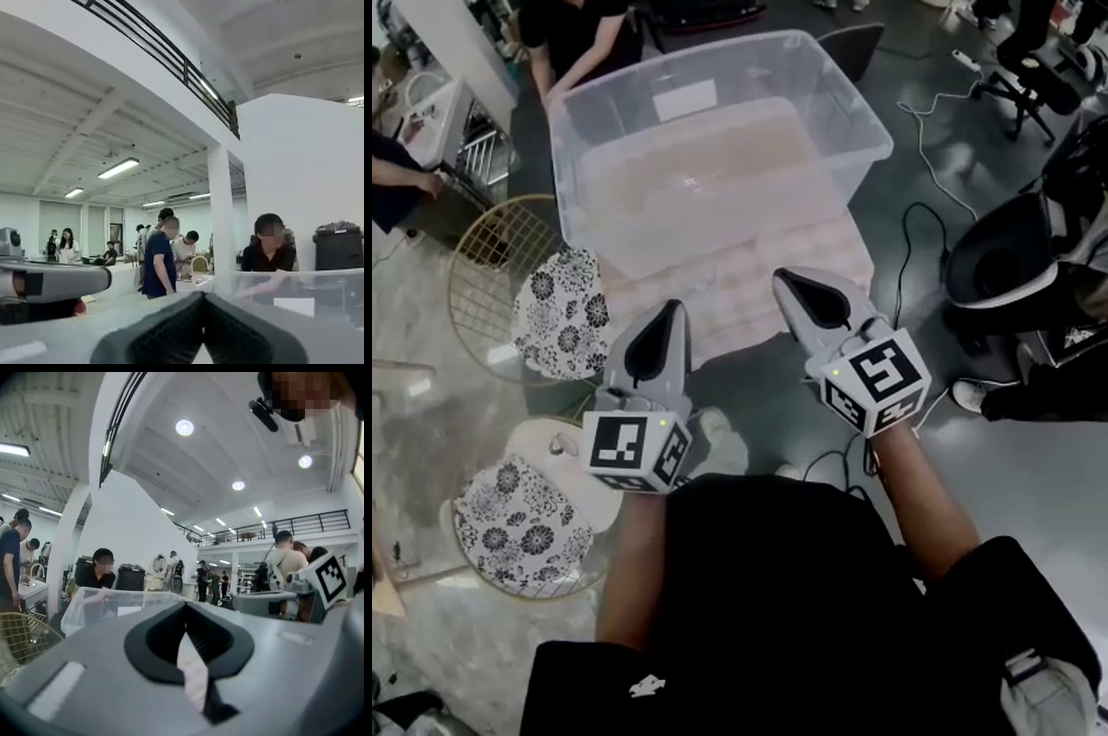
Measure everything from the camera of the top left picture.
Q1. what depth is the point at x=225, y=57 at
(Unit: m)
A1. Roughly 4.046 m.

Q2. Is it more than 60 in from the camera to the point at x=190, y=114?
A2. Yes.

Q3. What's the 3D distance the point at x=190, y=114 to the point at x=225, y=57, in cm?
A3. roughly 324.7 cm

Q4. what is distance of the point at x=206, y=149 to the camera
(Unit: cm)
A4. 327.4 cm, roughly.

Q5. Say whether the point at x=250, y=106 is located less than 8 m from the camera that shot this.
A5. Yes.

